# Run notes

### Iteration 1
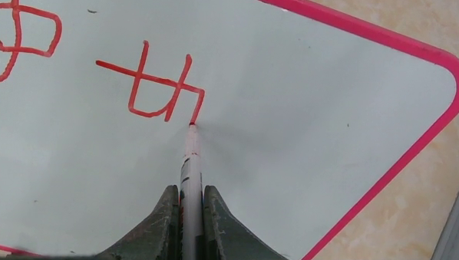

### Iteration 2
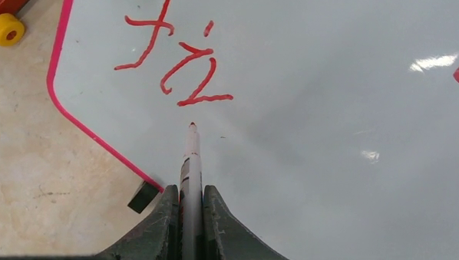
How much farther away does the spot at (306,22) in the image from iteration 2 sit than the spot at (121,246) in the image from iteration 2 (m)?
0.085

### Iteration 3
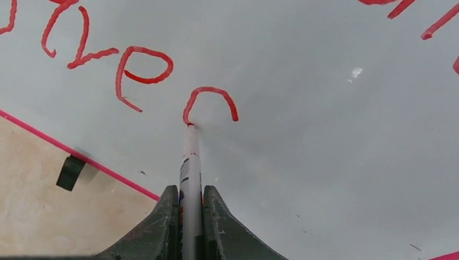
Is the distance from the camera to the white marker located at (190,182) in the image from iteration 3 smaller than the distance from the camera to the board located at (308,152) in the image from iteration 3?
Yes
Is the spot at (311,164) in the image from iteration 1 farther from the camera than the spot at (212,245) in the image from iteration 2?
Yes
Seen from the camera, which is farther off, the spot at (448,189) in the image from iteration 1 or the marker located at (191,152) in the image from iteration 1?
spot at (448,189) in the image from iteration 1
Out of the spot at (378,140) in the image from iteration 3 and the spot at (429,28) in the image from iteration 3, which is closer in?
spot at (429,28) in the image from iteration 3
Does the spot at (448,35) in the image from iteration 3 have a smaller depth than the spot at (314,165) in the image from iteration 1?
Yes
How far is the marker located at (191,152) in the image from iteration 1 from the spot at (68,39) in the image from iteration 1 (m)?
0.082
